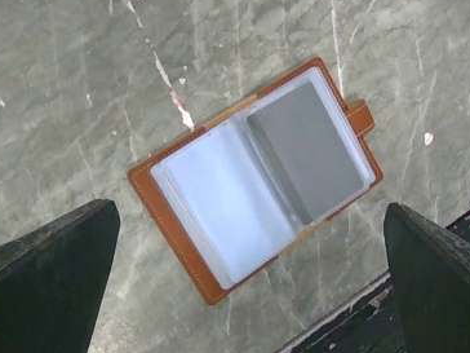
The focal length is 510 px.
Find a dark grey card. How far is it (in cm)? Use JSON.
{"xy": [313, 167], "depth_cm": 34.8}
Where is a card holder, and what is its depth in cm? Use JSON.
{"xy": [240, 188], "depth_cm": 33.0}
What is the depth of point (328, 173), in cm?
35.3
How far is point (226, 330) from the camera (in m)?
0.338
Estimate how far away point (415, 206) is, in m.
0.398
